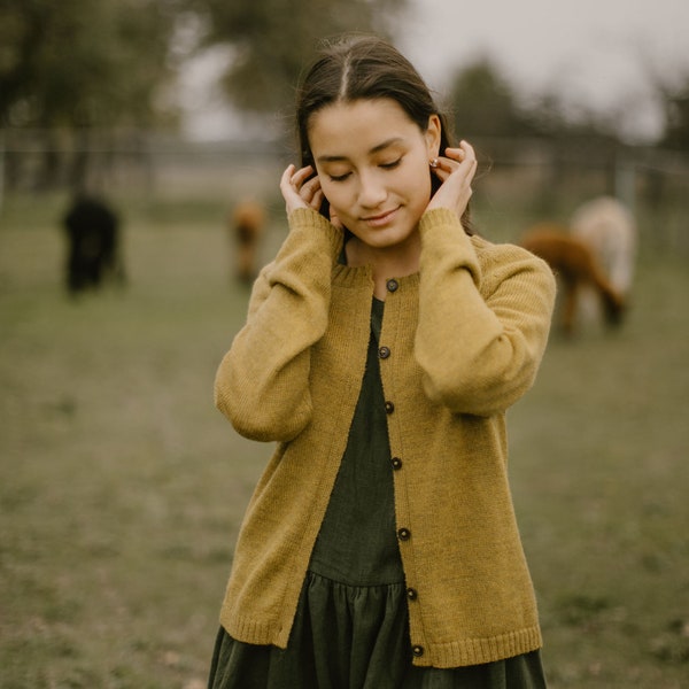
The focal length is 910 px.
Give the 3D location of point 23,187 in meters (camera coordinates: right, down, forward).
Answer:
(-7.47, -3.65, 21.08)

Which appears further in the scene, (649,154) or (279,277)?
(649,154)

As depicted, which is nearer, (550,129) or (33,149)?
(33,149)

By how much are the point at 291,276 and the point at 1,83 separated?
16.2 meters

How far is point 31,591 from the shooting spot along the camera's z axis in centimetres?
396

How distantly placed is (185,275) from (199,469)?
9292 mm

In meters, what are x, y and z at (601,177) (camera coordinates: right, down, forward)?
(5.78, -3.77, 20.42)

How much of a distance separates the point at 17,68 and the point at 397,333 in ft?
53.0

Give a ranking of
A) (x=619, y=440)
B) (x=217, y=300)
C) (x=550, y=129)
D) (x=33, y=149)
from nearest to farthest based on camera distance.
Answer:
(x=619, y=440)
(x=217, y=300)
(x=33, y=149)
(x=550, y=129)

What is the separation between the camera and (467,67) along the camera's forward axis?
37.8m

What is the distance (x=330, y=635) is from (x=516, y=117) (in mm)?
29145

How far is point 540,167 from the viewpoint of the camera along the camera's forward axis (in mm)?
21531

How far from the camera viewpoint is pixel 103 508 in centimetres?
506

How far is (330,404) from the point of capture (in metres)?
1.93

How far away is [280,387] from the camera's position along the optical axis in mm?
1856

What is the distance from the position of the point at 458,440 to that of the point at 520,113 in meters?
29.1

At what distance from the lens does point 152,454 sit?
6062 millimetres

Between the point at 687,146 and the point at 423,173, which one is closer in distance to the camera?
the point at 423,173

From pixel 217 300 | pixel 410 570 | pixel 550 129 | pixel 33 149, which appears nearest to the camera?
pixel 410 570

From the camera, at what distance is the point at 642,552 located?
456 centimetres

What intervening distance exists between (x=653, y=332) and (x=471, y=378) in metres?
9.82

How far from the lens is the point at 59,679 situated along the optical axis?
3182 millimetres

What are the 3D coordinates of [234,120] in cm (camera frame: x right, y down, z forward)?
(-422, -865, 3491)
